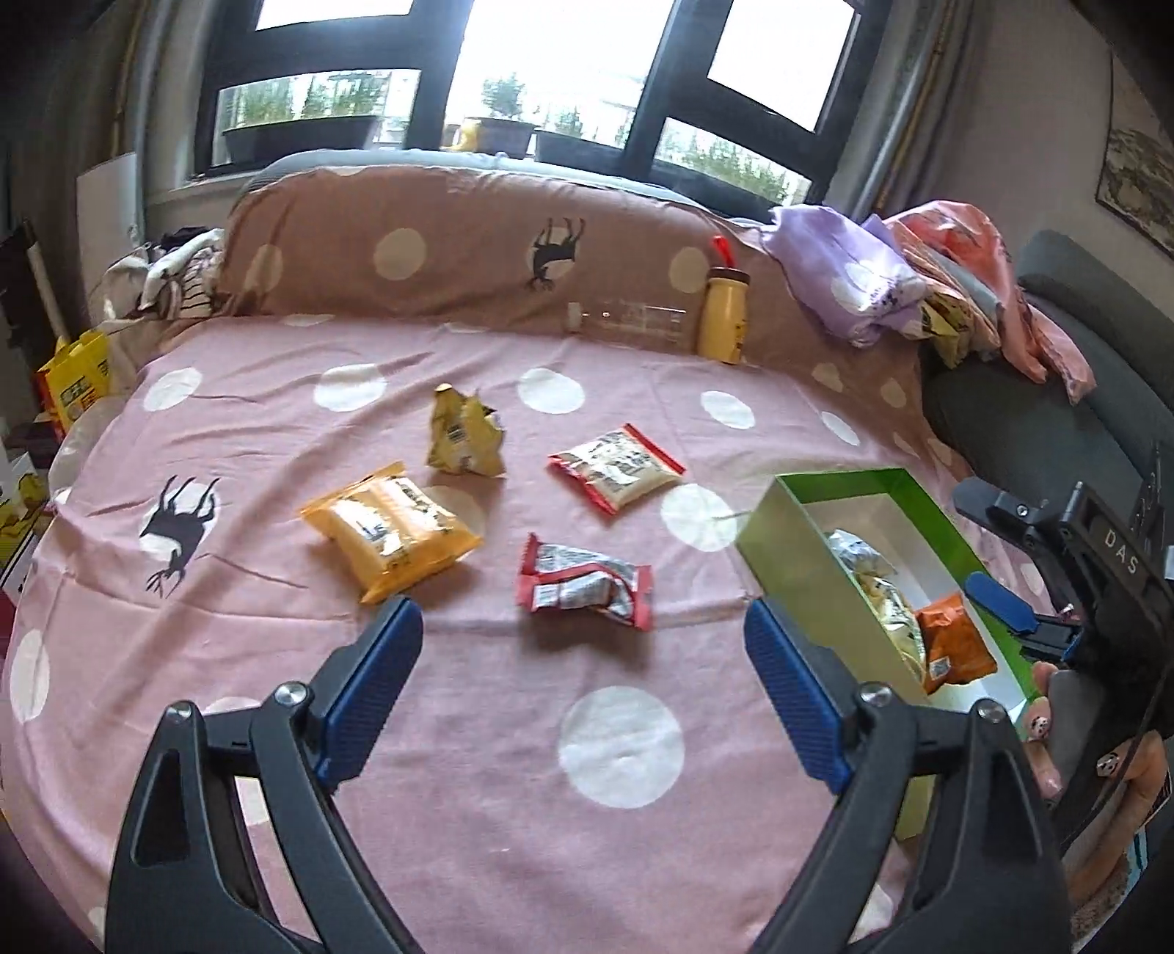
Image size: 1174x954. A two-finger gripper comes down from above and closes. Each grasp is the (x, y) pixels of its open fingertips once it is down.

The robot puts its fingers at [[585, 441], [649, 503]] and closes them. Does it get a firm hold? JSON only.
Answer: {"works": true}

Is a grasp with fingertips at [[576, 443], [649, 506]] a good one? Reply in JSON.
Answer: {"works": true}

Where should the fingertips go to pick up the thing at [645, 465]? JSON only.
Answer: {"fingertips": [[580, 440], [656, 503]]}

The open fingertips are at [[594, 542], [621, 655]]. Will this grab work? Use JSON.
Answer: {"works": true}

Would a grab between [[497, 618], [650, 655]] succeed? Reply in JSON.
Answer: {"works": false, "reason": "slips"}

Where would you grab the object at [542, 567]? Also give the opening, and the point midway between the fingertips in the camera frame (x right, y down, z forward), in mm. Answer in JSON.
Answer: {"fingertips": [[578, 636], [591, 543]], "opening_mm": 72, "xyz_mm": [-2, 64, 269]}

